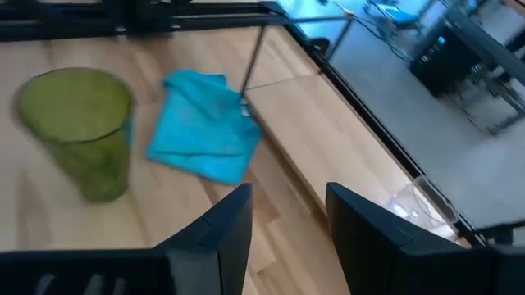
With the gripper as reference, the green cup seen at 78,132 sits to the left.
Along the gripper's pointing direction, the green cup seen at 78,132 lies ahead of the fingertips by 0.181m.
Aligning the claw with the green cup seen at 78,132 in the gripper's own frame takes 0.219m to the left and 0.029m down.
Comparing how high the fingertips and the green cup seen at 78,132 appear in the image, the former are lower.
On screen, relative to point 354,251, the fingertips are higher.
